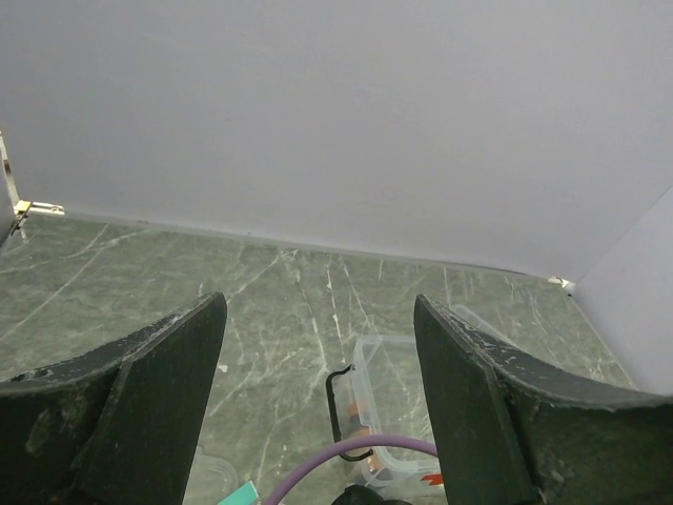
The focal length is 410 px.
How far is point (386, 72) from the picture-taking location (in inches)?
24.12

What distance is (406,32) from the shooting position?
1.892 feet

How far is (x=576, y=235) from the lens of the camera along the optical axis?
91.3 centimetres

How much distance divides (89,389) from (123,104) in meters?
0.637

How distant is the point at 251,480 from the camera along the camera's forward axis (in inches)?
18.50

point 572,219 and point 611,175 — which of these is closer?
point 611,175

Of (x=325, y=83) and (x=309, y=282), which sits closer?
(x=325, y=83)

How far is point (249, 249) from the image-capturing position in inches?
29.62

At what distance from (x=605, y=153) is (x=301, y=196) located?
574 mm

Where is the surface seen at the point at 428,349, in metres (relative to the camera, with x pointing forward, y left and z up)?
(0.128, -0.029, -0.029)

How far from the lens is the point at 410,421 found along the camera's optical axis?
0.590m

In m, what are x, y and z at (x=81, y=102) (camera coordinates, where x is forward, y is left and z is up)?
(0.586, 0.365, 0.220)

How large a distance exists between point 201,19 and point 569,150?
65.4cm

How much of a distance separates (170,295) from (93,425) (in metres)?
0.594

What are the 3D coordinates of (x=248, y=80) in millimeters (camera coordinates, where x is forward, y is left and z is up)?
(595, 126, 254)

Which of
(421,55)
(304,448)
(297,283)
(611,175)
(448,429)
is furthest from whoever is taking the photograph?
(611,175)

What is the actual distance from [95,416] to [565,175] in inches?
34.86

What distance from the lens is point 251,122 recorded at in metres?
0.640

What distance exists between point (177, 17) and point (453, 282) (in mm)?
673

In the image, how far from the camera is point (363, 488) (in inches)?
10.47

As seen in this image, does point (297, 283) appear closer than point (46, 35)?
No

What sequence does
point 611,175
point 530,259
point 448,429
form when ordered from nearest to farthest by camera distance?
point 448,429
point 611,175
point 530,259

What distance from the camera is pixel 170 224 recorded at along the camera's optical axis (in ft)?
2.424
